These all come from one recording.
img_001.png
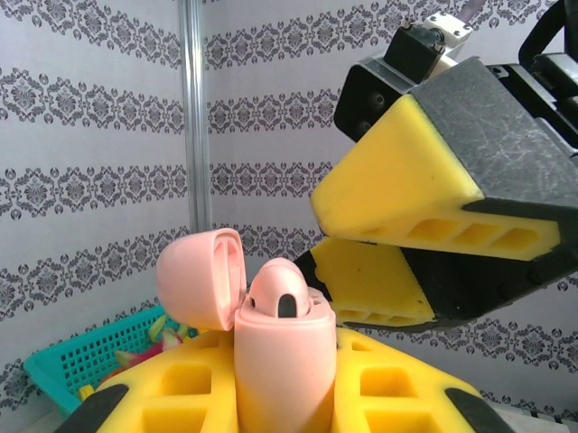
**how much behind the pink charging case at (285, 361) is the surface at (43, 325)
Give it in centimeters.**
Around 46.5 cm deeper.

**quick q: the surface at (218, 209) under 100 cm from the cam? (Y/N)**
Y

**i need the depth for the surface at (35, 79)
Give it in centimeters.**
I'd say 49.9 cm.

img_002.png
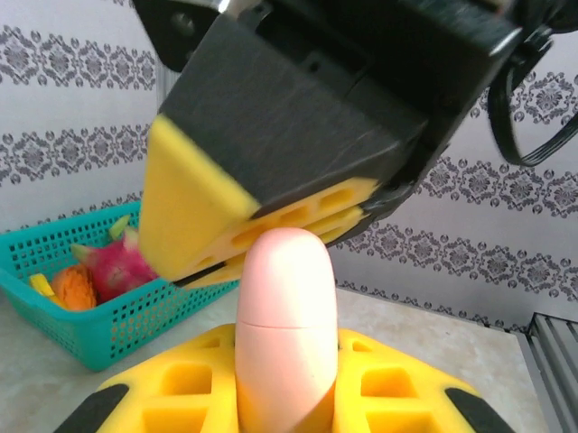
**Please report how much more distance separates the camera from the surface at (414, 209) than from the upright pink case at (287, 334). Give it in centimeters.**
Depth difference is 55.1 cm.

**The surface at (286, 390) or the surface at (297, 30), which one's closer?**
I'd say the surface at (286, 390).

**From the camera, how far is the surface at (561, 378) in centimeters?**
The depth is 45.5 cm.

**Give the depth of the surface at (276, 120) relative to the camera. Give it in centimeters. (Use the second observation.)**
Its depth is about 7.9 cm.

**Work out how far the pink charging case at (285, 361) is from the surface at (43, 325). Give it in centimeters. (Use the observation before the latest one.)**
I'd say 60.3 cm.

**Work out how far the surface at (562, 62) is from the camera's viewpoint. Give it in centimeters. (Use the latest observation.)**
The depth is 48.1 cm.

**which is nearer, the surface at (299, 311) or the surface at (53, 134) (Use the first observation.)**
The surface at (299, 311) is the nearer one.

